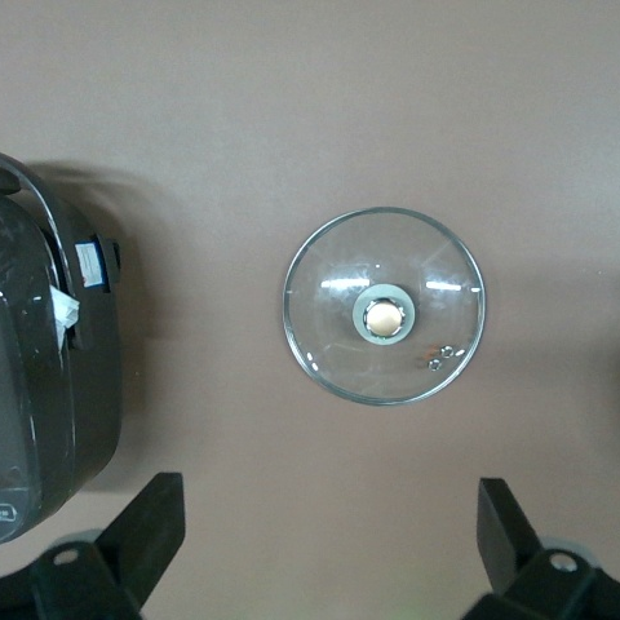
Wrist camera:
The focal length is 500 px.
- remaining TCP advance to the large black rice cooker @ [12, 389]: 266 mm
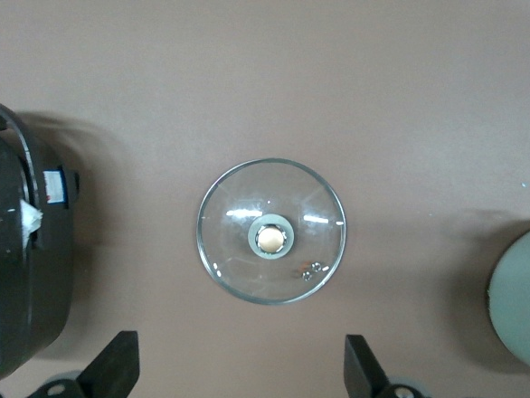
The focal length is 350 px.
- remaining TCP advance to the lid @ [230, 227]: 412 mm
